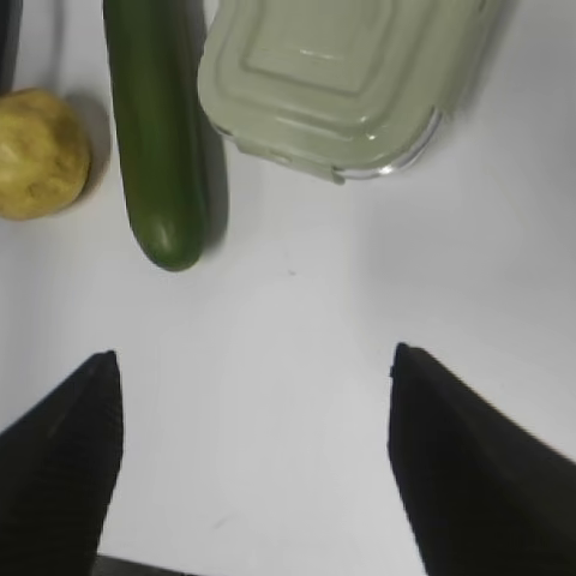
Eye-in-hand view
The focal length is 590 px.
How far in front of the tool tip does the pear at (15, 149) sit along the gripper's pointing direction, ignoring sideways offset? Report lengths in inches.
About 7.5 inches.
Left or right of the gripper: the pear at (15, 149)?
Left.
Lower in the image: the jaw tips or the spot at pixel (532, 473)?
The spot at pixel (532, 473).
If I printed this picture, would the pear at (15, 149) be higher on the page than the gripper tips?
Yes.
